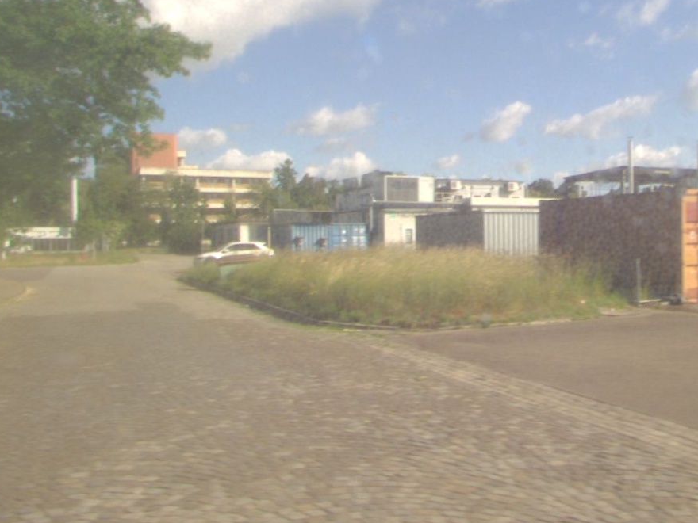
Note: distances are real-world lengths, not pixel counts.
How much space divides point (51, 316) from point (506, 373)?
11520 mm

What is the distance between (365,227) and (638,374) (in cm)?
4077

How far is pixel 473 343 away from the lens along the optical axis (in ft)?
39.9

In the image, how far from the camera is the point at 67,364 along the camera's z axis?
10.4m

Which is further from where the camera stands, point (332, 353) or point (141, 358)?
point (332, 353)

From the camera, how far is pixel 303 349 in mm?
12099

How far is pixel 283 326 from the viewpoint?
51.8 feet

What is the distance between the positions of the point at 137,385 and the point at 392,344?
491cm

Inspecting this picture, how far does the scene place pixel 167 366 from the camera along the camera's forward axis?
1017 centimetres

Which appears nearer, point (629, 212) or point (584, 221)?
point (629, 212)

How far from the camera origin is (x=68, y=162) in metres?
30.9

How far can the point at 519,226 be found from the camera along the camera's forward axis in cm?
2676

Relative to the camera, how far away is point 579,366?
375 inches

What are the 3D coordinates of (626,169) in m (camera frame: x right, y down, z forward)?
(22.05, -6.97, 59.44)

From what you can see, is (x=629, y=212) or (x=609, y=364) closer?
(x=609, y=364)

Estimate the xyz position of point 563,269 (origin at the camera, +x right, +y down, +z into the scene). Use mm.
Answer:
(4822, 188, 16967)

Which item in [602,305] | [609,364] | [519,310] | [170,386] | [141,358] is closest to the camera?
[170,386]

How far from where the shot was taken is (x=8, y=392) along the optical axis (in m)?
8.61

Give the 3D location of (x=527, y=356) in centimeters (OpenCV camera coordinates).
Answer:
(245, 125, 1047)

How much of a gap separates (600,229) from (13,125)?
21.7 meters

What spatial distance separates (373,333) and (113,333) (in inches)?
175

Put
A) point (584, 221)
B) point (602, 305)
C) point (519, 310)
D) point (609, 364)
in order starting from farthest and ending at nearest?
point (584, 221) → point (602, 305) → point (519, 310) → point (609, 364)

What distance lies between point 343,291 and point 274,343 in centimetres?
437
